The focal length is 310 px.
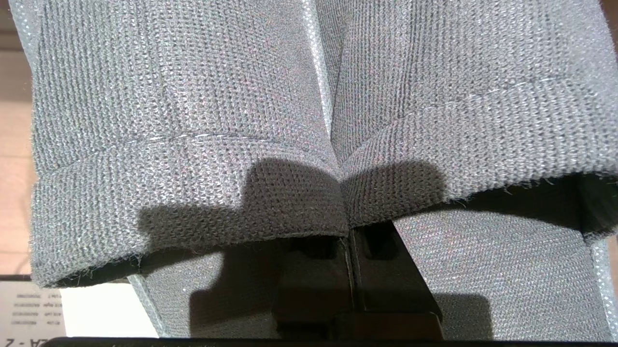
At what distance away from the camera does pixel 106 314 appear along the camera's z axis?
1.181ft

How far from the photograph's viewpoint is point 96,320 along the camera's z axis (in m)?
0.359

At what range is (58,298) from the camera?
0.358m

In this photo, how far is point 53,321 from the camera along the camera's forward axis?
356 millimetres

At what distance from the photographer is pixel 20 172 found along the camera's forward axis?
65.2 centimetres

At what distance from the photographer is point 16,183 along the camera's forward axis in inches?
25.46

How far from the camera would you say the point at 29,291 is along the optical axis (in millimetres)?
360
